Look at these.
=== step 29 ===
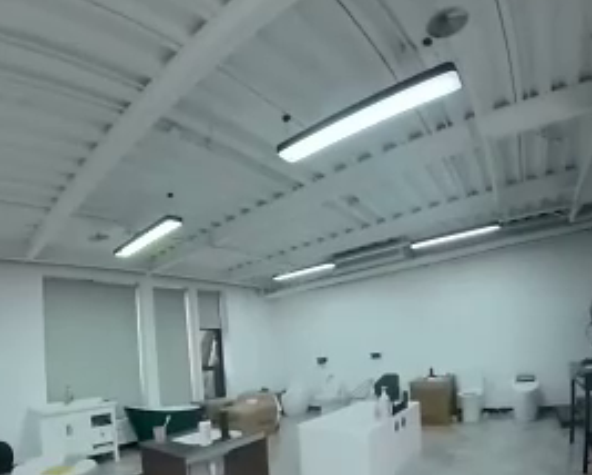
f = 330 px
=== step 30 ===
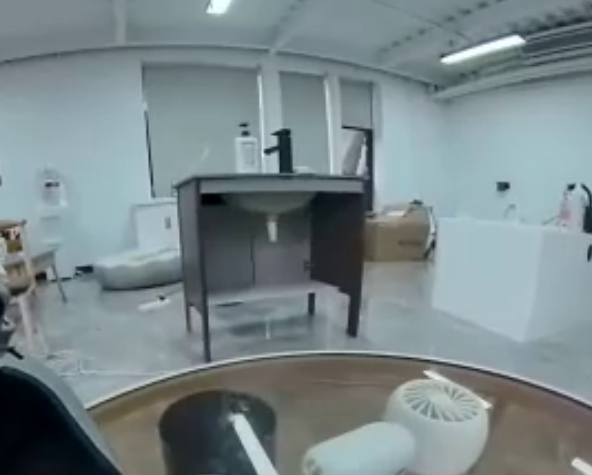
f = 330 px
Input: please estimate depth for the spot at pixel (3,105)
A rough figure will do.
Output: Approximately 3.1 meters.
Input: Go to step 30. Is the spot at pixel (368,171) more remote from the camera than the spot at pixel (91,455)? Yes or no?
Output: Yes.
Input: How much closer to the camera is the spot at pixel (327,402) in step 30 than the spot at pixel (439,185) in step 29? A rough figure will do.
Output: 3.7 meters.
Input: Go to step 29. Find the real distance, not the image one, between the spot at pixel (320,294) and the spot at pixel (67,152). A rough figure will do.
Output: Approximately 5.6 meters.
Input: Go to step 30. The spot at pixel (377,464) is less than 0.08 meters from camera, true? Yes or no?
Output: No.
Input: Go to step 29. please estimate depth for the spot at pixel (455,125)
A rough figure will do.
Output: Approximately 2.8 meters.
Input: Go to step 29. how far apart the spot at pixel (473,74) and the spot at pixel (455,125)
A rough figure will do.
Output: Approximately 0.6 meters.
